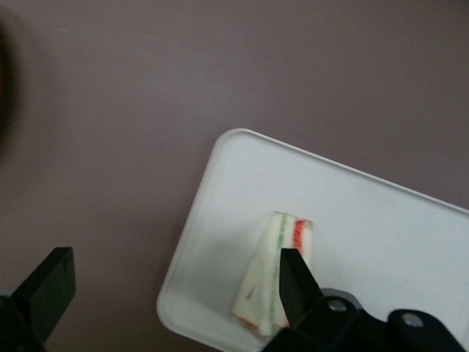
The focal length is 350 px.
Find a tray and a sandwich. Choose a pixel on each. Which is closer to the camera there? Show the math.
Tray: at (383, 217), depth: about 42.4 cm
Sandwich: at (262, 275), depth: about 37.0 cm
Compare the depths: 37.0 < 42.4
Answer: sandwich
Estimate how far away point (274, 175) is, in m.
0.431
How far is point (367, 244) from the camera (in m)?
0.423
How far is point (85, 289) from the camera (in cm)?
44.2
